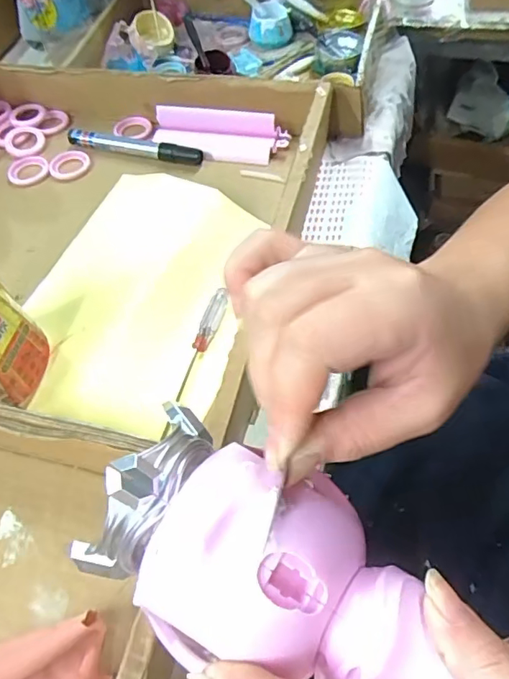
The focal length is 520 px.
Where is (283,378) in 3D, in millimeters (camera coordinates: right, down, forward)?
(9, 12, 162)

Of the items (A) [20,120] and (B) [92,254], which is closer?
(B) [92,254]

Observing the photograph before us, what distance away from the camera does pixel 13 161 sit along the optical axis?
18.99 inches

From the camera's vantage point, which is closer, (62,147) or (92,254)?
(92,254)

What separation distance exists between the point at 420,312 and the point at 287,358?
45 mm

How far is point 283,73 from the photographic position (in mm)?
527

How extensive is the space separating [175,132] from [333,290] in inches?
14.44

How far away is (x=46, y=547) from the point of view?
0.973ft

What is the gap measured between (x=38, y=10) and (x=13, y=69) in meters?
0.070

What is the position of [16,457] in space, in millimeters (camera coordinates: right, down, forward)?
(-150, 74, 324)

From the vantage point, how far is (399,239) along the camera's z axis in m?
0.435

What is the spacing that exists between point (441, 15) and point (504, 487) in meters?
0.523

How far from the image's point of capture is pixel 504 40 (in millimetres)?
570

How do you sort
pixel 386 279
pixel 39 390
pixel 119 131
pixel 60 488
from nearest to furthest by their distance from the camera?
pixel 386 279 < pixel 60 488 < pixel 39 390 < pixel 119 131

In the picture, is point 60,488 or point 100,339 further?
point 100,339

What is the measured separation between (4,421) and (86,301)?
0.115 m

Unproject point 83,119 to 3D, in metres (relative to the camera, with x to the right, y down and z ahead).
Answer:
(-0.174, -0.224, 0.523)

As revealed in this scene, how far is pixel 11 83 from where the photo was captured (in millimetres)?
506

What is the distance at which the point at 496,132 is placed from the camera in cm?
83.1

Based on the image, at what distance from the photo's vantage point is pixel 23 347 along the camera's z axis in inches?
13.00

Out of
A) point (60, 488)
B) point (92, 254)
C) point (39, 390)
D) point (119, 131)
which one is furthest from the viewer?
point (119, 131)

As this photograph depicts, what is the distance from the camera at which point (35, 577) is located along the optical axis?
287 millimetres

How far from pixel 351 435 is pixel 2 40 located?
0.629 m
